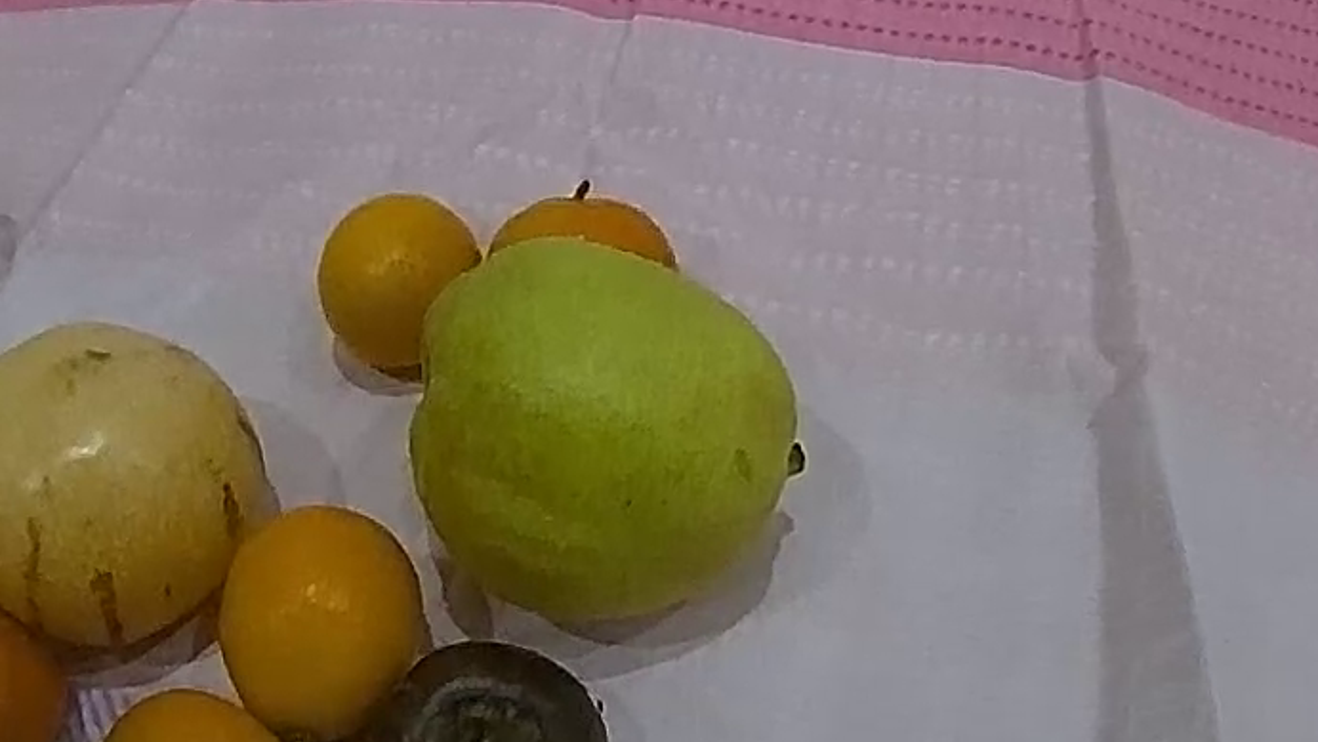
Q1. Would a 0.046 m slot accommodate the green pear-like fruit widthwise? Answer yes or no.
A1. No

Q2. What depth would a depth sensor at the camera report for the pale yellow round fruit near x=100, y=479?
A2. I'd say 0.190 m.

